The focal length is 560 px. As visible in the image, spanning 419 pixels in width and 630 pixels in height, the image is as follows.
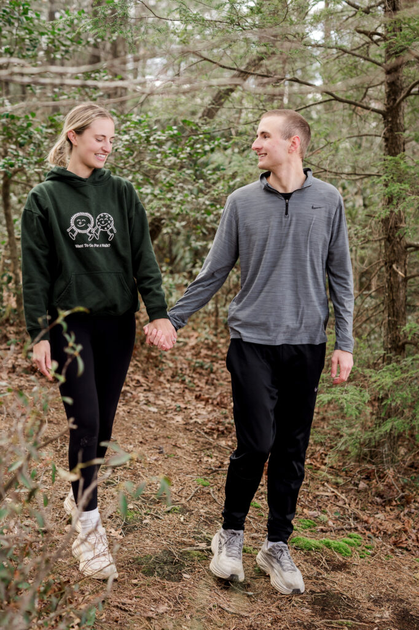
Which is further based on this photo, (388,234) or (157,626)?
(388,234)

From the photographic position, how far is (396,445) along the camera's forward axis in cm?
518

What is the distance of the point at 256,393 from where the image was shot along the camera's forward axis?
2.98 meters

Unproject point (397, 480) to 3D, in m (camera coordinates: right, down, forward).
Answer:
(1.67, 1.48, 5.00)

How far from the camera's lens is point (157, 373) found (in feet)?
25.1

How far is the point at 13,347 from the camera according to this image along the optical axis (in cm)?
210

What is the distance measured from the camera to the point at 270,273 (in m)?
3.04

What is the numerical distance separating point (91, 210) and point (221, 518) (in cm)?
237

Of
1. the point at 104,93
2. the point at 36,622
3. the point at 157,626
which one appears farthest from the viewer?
the point at 104,93

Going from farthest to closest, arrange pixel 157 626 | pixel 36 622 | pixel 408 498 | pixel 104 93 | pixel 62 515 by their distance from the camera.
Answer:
pixel 104 93, pixel 408 498, pixel 62 515, pixel 157 626, pixel 36 622

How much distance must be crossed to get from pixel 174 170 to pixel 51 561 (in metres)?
6.14

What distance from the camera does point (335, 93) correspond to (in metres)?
5.98

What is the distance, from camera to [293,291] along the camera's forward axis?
305 cm

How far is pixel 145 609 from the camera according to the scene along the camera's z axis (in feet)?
9.15

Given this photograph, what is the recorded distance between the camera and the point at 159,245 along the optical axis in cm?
1068

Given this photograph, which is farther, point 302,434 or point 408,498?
point 408,498

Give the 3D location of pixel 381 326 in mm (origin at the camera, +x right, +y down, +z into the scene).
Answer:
(1716, 114, 5605)

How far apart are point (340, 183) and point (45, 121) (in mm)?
4317

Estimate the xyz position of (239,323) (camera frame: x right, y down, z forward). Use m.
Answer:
(0.16, 0.05, 3.09)

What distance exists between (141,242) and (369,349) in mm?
3297

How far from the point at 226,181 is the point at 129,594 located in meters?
5.52

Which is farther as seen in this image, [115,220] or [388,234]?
[388,234]

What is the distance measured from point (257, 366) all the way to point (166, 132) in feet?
16.0
